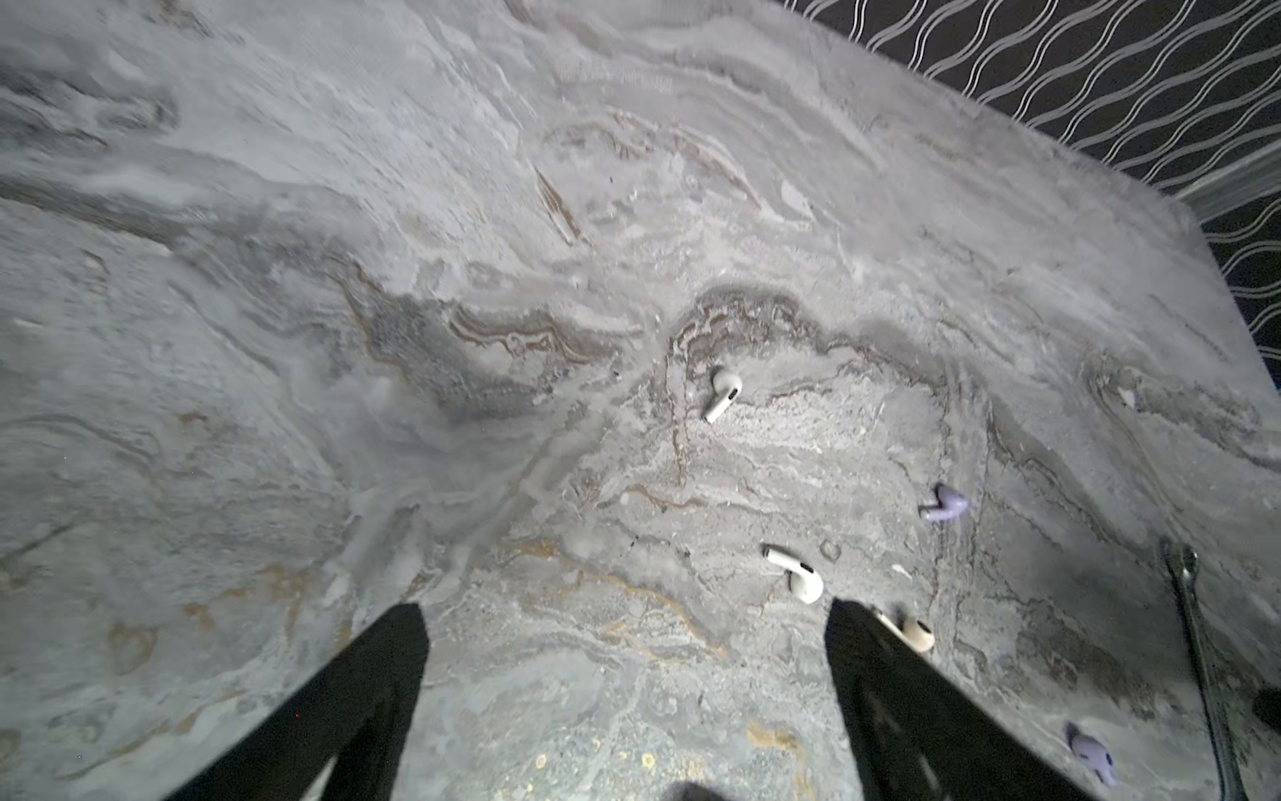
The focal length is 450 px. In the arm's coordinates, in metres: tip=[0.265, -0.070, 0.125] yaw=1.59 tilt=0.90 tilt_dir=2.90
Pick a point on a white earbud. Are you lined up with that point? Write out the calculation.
White earbud: pixel (802, 579)
Spot straight below the gripper: (543, 605)
Gap right in the image ≈ 0.132 m
Gap up in the image ≈ 0.008 m
Image right, in the arm's axes = (cos(yaw), sin(yaw)) = (cos(1.59), sin(1.59)) = (-0.019, 1.000)
Image up, in the arm's axes = (-sin(yaw), cos(yaw)) = (-1.000, -0.019)
Move = gap right × image right + gap up × image up = 0.132 × (-0.019, 1.000) + 0.008 × (-1.000, -0.019) = (-0.011, 0.132) m
Goal = tip + move = (0.265, -0.070) + (-0.011, 0.132) = (0.254, 0.062) m
Distance to move = √((-0.011)² + 0.132²) = 0.132 m
Lined up (within 0.02 m)? 0.132 ≥ 0.02, so no
